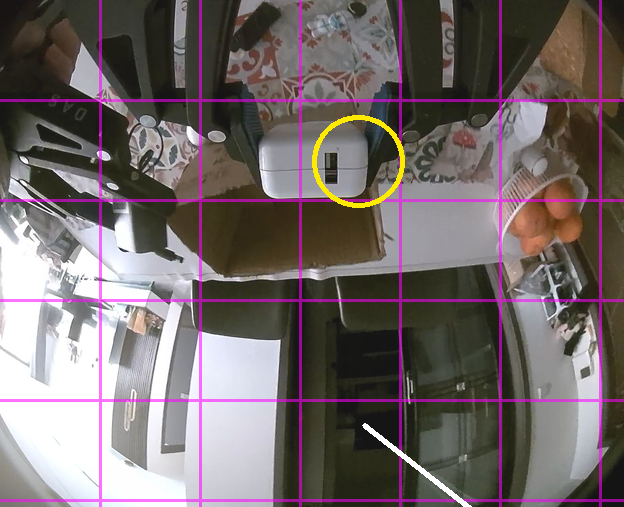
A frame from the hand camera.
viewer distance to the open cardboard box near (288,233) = 14.0 in
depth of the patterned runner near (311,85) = 10.1 in
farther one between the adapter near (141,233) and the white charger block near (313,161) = The adapter
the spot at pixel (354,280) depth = 25.8 in
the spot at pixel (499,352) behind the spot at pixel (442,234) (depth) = 24.7 in
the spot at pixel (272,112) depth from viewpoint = 11.3 in
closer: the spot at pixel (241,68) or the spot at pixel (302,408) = The spot at pixel (241,68)
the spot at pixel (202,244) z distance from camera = 11.9 in
